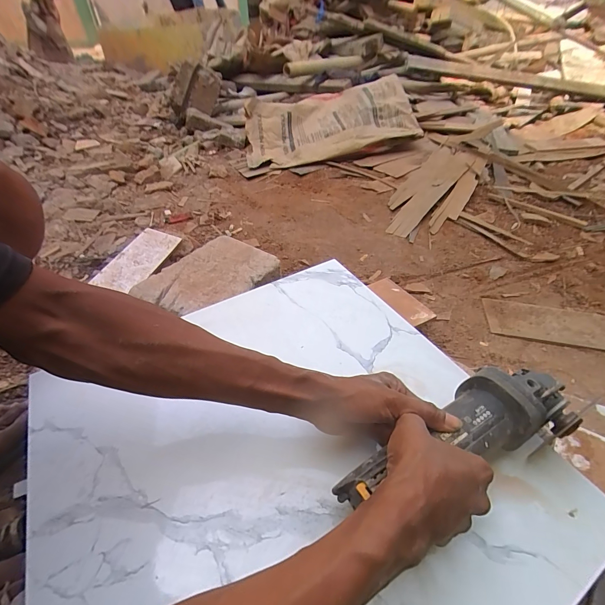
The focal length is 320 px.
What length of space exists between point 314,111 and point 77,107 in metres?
1.052

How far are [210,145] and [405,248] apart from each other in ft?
3.298

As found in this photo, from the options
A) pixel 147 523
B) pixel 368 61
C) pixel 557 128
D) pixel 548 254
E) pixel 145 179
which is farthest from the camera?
pixel 368 61

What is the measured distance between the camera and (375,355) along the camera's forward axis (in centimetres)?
44.9

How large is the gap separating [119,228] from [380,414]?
2.931 ft

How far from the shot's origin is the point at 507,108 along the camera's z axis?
1.458 m

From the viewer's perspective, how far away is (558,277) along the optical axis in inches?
28.51

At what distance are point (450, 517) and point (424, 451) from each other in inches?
1.74

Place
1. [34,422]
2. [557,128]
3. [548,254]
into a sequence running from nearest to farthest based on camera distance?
[34,422] < [548,254] < [557,128]

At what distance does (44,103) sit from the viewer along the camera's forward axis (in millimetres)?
1348

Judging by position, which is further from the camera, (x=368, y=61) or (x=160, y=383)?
(x=368, y=61)

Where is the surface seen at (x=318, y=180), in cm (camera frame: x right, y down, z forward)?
(5.3, -41.1, 108.6)

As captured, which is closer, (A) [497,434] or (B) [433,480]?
(B) [433,480]

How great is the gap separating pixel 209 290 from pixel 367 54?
65.40 inches

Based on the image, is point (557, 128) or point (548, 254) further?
point (557, 128)

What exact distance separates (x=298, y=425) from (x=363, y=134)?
3.718 feet

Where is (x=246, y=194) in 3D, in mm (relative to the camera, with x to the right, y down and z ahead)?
(-187, -358, 1070)

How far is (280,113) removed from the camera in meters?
1.269

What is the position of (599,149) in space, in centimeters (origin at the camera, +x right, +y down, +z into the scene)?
(124.7, -64.5, 135.3)

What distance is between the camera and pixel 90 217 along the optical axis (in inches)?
37.22

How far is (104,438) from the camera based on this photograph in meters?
0.368

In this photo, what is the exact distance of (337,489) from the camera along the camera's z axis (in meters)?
0.284

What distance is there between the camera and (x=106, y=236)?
0.866m
